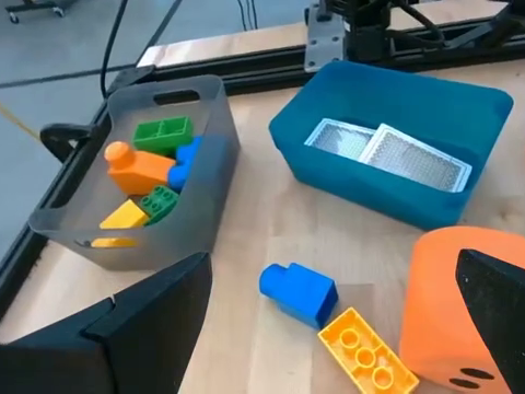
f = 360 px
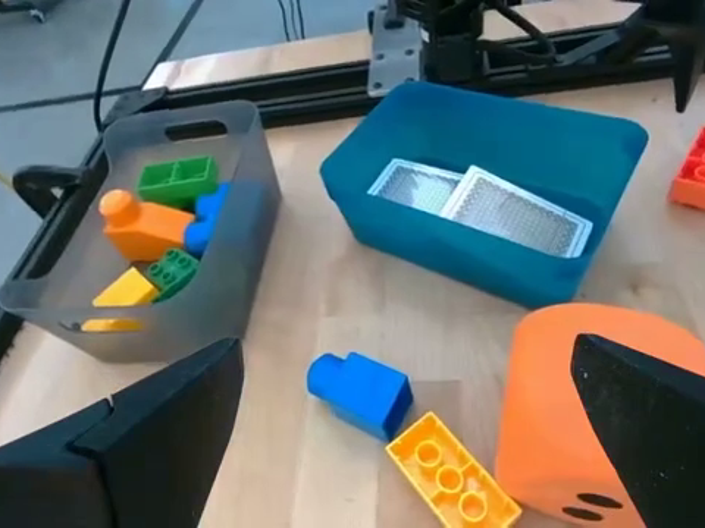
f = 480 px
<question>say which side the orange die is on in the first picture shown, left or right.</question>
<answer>right</answer>
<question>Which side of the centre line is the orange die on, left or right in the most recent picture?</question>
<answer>right</answer>
